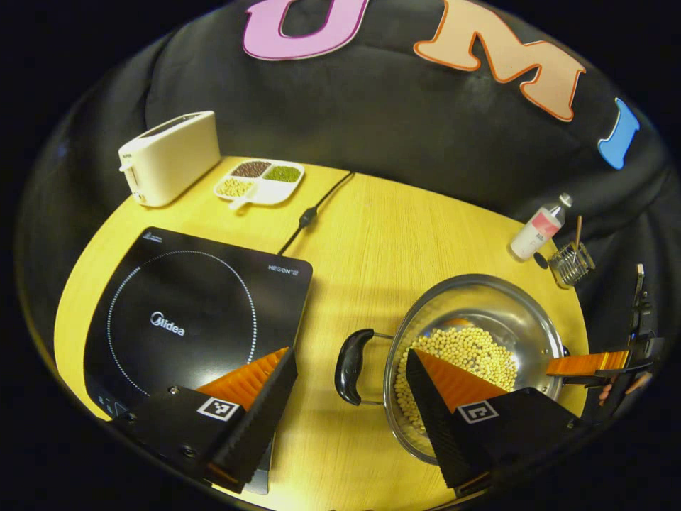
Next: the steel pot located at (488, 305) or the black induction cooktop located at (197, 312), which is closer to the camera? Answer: The black induction cooktop.
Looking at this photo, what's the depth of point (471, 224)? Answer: 0.409 meters.
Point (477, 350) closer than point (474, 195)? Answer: Yep.
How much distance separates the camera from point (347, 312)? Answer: 0.262 meters.
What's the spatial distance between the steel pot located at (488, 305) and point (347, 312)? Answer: 0.177 meters.
